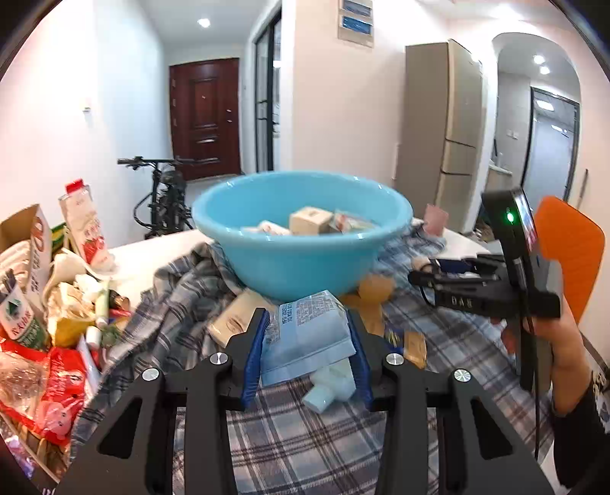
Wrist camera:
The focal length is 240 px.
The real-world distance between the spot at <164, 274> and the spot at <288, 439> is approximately 27.2 cm.
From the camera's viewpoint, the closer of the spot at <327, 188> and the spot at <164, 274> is the spot at <164, 274>.
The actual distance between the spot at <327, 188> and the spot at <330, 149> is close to 129.2 cm.
